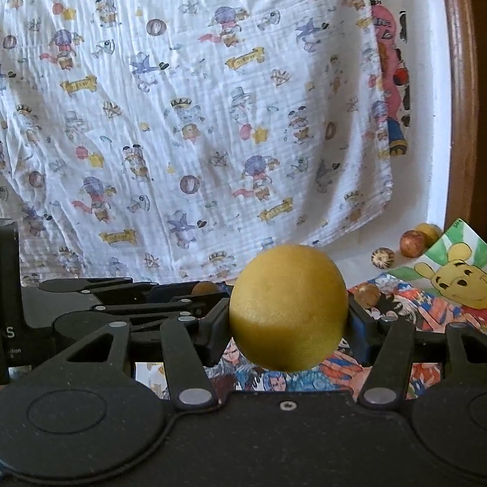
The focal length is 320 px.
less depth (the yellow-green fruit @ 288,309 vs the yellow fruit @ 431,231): the yellow-green fruit
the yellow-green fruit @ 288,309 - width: 0.05 m
